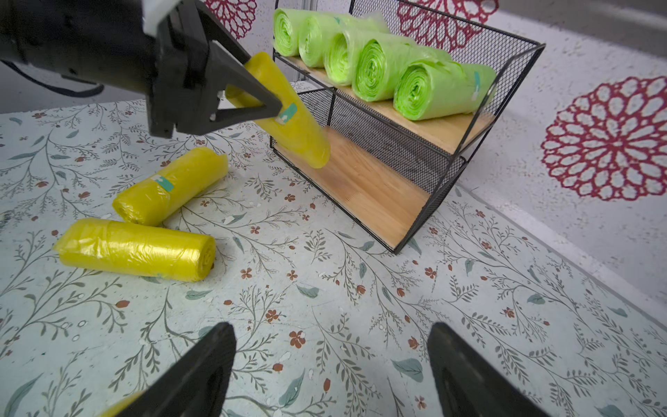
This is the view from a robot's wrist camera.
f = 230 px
- If a push sent the green roll seen at <441, 89> sliding away from the yellow trash-bag roll seen at <147, 203>, which direction would it head from the camera's viewpoint, left or right?
- right
- If the green roll seen at <441, 89> tows the yellow trash-bag roll seen at <147, 203> behind it, which way is the pair heading in the image, left or right?
- right
